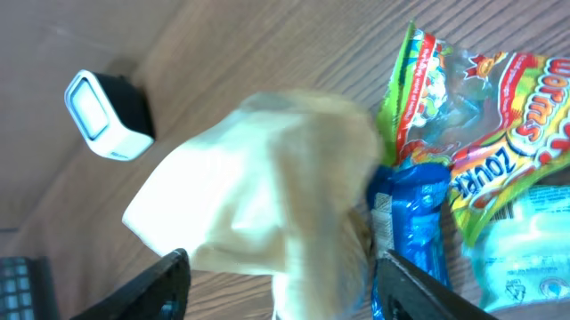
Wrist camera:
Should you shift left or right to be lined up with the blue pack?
right
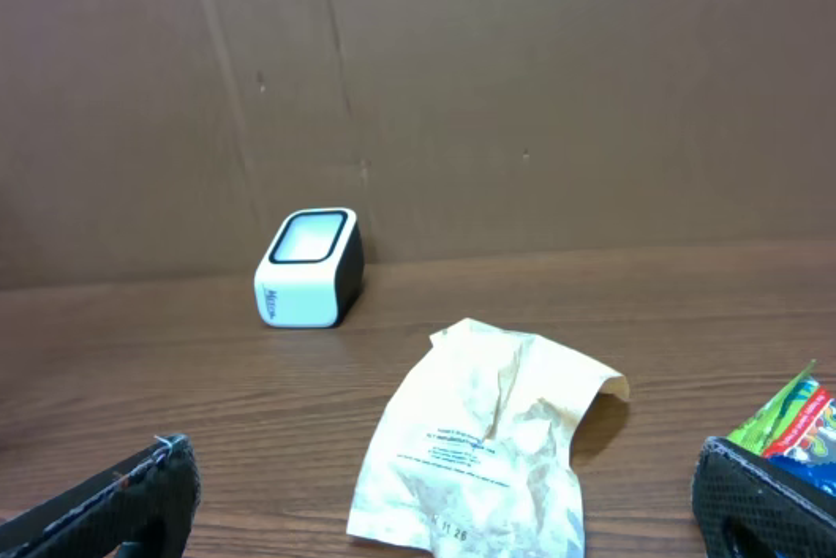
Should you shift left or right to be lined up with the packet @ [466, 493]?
right
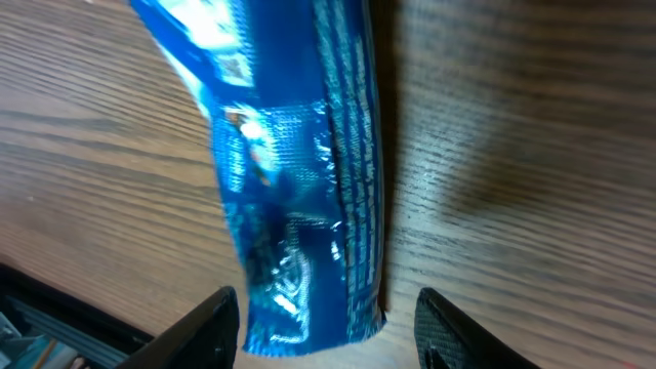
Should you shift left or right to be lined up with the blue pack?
left
